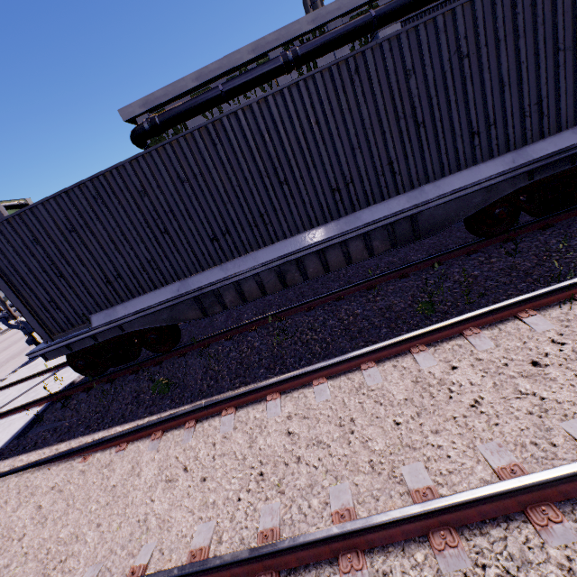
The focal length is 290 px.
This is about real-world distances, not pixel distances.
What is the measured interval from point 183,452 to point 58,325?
4683 millimetres

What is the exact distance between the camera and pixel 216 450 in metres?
3.83

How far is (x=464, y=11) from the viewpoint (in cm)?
437

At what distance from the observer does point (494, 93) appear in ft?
15.6

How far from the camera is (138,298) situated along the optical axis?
6148mm

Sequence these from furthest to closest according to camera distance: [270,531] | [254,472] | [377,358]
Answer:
[377,358] → [254,472] → [270,531]

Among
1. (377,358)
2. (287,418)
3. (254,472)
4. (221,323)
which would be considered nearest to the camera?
(254,472)

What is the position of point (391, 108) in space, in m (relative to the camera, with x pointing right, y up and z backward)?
(1.74, 3.03, -4.86)

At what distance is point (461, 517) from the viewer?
7.23ft

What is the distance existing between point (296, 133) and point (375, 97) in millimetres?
1411

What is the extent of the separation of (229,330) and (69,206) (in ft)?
13.0

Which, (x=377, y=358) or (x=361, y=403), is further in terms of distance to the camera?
(x=377, y=358)

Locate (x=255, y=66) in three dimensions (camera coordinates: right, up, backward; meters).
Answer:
(-2.20, 14.89, -19.33)

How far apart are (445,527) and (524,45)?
655cm

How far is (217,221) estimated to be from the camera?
557 centimetres

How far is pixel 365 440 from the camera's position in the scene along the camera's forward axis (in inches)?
124

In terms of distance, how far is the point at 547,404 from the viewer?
9.09 ft

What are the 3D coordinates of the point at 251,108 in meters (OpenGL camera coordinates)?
(-0.62, 3.03, -4.86)

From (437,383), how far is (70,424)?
7.06 meters

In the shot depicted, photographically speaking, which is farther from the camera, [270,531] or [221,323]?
[221,323]

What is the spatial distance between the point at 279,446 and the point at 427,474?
1664 millimetres

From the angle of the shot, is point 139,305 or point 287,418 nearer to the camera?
point 287,418

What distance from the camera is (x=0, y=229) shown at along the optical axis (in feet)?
18.7
